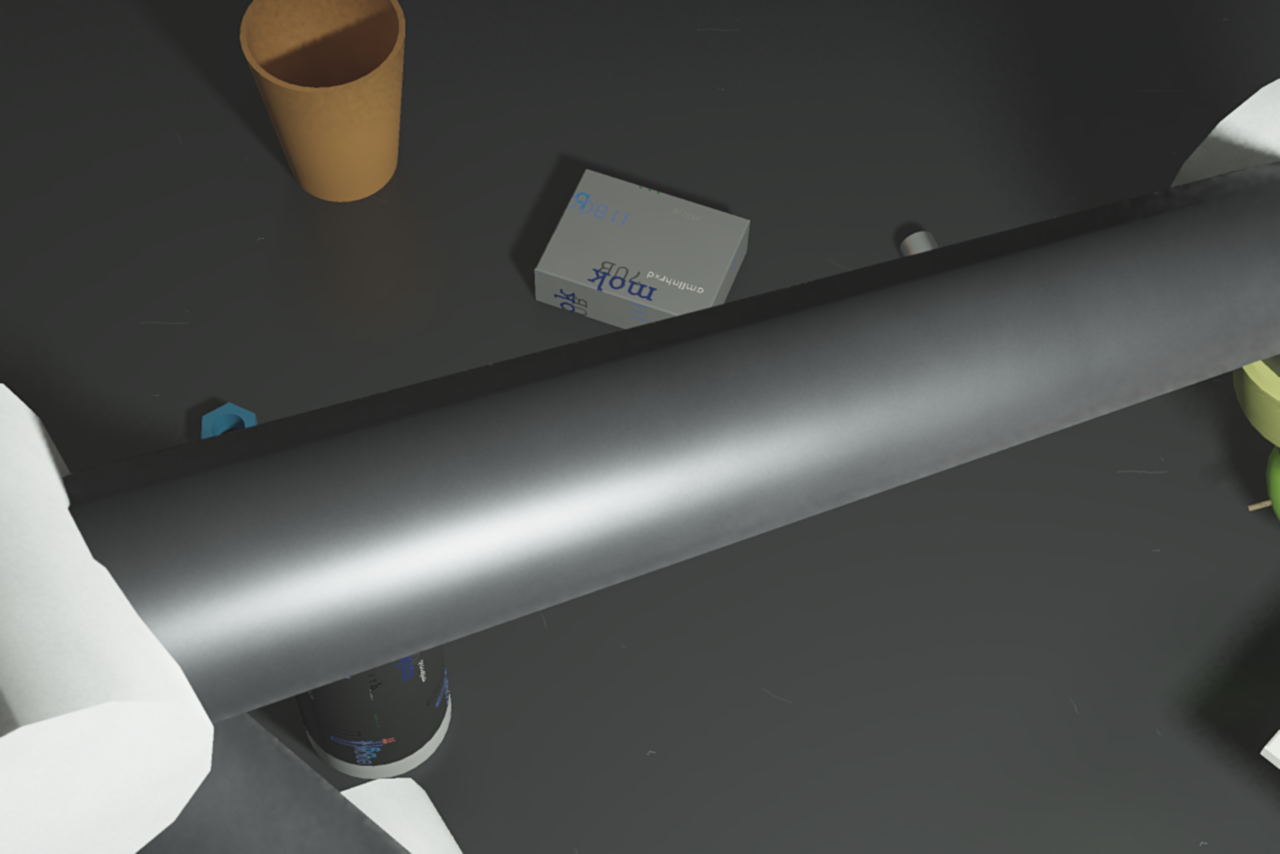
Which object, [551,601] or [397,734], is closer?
[551,601]

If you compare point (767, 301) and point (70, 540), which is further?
point (767, 301)

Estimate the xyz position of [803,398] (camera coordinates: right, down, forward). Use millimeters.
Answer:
(40, -7, 503)

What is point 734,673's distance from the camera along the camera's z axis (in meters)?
0.960

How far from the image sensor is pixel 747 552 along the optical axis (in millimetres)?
993

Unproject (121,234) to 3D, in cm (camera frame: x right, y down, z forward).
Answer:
(-27.3, -10.1, 108.6)

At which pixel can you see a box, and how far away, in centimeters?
(638,254), 105.0 centimeters

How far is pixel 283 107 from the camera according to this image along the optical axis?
3.371 ft

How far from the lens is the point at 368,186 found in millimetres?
1094

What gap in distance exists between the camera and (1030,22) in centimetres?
117.6

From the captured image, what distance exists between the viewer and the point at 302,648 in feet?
1.409

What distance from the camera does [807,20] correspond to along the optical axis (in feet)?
3.850

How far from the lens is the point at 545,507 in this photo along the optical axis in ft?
1.506

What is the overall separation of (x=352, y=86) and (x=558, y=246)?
0.430 ft

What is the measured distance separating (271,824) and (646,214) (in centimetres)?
60.1

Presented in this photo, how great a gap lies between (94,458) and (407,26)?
1.037 ft

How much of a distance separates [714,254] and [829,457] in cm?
55.0

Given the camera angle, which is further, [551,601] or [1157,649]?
[1157,649]
